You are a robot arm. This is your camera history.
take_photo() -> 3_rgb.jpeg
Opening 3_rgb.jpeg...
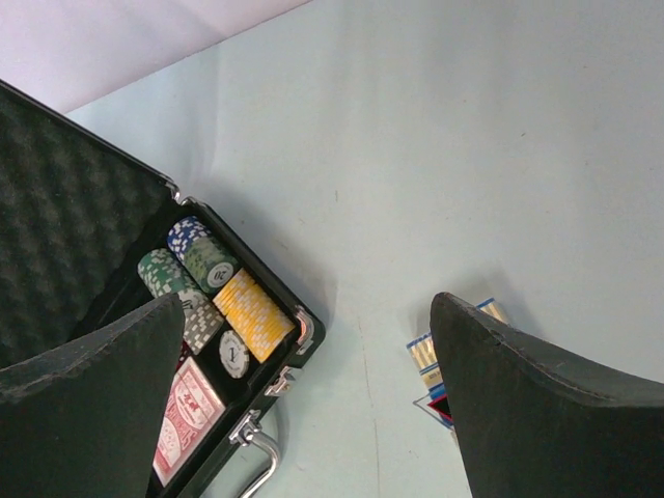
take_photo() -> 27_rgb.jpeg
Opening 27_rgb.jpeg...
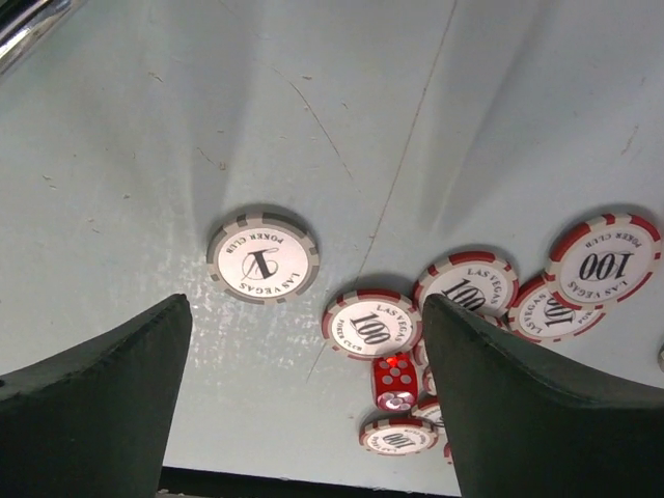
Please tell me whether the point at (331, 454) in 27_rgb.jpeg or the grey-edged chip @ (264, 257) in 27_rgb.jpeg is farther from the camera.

the point at (331, 454) in 27_rgb.jpeg

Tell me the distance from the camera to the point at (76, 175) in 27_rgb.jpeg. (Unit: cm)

13.5 centimetres

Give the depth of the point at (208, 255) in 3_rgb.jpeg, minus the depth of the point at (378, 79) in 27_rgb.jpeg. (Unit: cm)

26.2 centimetres

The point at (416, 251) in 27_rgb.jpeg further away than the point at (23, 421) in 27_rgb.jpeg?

yes

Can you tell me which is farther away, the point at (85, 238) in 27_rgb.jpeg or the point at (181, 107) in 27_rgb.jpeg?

the point at (85, 238) in 27_rgb.jpeg

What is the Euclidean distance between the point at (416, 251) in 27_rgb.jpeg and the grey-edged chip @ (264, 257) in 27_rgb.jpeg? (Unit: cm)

5.4 centimetres

